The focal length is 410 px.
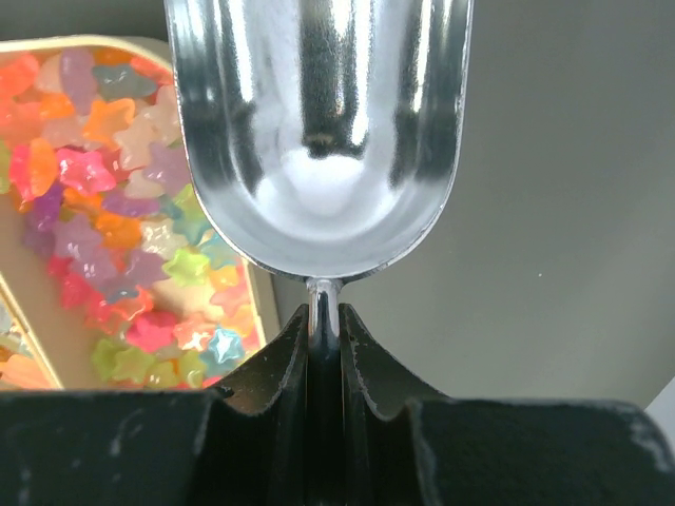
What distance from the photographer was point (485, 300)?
0.23m

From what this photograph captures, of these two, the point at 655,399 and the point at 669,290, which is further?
the point at 655,399

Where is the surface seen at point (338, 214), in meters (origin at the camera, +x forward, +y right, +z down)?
(0.102, 0.000, -0.010)

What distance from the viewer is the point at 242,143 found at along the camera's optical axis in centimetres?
9.7

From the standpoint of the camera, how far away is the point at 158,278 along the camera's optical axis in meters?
0.19

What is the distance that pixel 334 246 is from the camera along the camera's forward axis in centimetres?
10.3

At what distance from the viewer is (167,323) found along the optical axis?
0.674 feet

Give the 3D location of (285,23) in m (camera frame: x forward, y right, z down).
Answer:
(0.087, -0.011, -0.049)

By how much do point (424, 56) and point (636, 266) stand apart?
0.19 m

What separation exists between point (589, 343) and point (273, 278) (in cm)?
18.9

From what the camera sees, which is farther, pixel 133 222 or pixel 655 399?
pixel 655 399

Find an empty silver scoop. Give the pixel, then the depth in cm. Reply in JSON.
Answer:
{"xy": [315, 127], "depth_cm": 9.5}

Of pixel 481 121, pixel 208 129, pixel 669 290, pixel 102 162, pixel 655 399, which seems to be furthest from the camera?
pixel 655 399

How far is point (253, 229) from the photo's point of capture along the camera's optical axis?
103 millimetres

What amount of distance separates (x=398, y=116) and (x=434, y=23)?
2.1 centimetres

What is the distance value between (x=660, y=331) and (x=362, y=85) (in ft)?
0.82

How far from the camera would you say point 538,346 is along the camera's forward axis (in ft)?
0.80

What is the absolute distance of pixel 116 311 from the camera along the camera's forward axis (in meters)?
0.20
